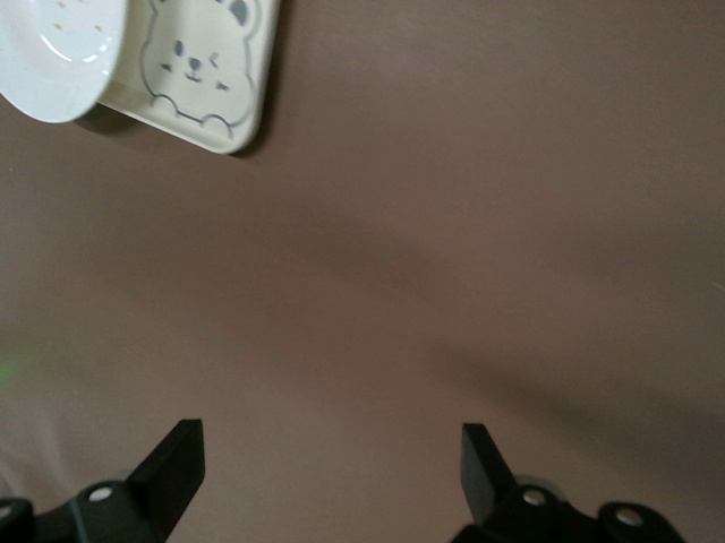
Prompt: Determine whether the plate at (59, 44) is positioned to the right of the gripper in the frame. (yes/no)
Response: No.

Prompt: So how far away from us is the plate at (59, 44) in this picture? A rough figure will do.
Response: 371 mm.

